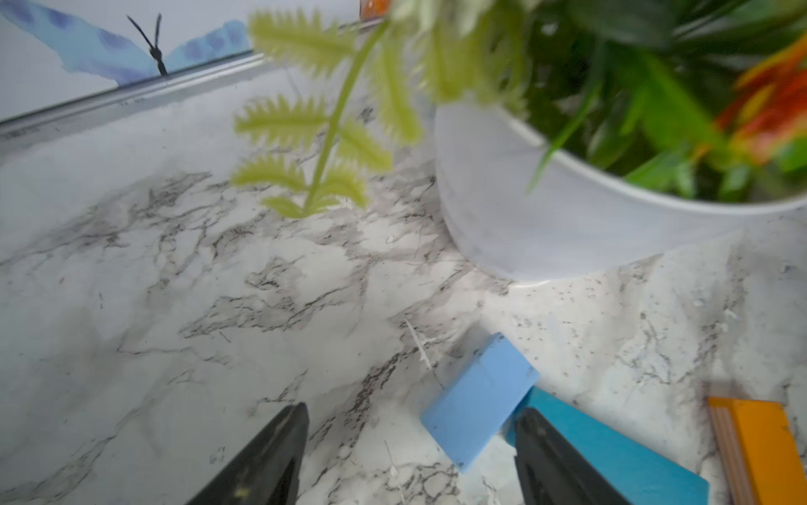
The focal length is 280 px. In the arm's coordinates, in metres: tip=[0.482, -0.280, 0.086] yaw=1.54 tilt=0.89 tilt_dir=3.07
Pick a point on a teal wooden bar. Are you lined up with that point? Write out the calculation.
Teal wooden bar: at (611, 450)
Spot straight below the gripper: (401, 408)
Offset right in the picture ~ 0.103 m
Offset up in the picture ~ -0.018 m
Picture right, in the arm's axes = (cos(yaw), sin(yaw)) = (cos(1.54), sin(1.54)) = (0.031, 1.000)
Picture up, in the arm's axes = (-sin(yaw), cos(yaw)) = (-1.000, 0.031)
Move = offset right * picture right + offset up * picture up = 0.103 * (0.031, 1.000) + (-0.018) * (-1.000, 0.031) = (0.021, 0.102) m
Target = tip + move = (0.482, -0.280) + (0.021, 0.102) = (0.503, -0.178) m
Length of the move = sqrt(0.021**2 + 0.102**2) = 0.104 m
Lined up (within 0.02 m)? 0.104 >= 0.02, so no
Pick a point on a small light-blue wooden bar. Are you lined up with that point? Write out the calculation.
Small light-blue wooden bar: at (480, 406)
Spot straight below the gripper: (401, 408)
Offset right in the picture ~ 0.039 m
Offset up in the picture ~ 0.001 m
Picture right, in the arm's axes = (cos(yaw), sin(yaw)) = (cos(1.54), sin(1.54)) = (0.031, 1.000)
Picture up, in the arm's axes = (-sin(yaw), cos(yaw)) = (-1.000, 0.031)
Move = offset right * picture right + offset up * picture up = 0.039 * (0.031, 1.000) + 0.001 * (-1.000, 0.031) = (0.000, 0.039) m
Target = tip + move = (0.482, -0.280) + (0.000, 0.039) = (0.482, -0.241) m
Length of the move = sqrt(0.000**2 + 0.039**2) = 0.039 m
Lined up (within 0.02 m)? 0.039 >= 0.02, so no
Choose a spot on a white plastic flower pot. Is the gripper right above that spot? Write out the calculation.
White plastic flower pot: at (546, 219)
Spot straight below the gripper: (401, 408)
Offset right in the picture ~ 0.041 m
Offset up in the picture ~ 0.053 m
Picture right, in the arm's axes = (cos(yaw), sin(yaw)) = (cos(1.54), sin(1.54)) = (0.031, 1.000)
Picture up, in the arm's axes = (-sin(yaw), cos(yaw)) = (-1.000, 0.031)
Move = offset right * picture right + offset up * picture up = 0.041 * (0.031, 1.000) + 0.053 * (-1.000, 0.031) = (-0.052, 0.043) m
Target = tip + move = (0.482, -0.280) + (-0.052, 0.043) = (0.430, -0.237) m
Length of the move = sqrt((-0.052)**2 + 0.043**2) = 0.067 m
Lined up (within 0.02 m)? 0.067 >= 0.02, so no
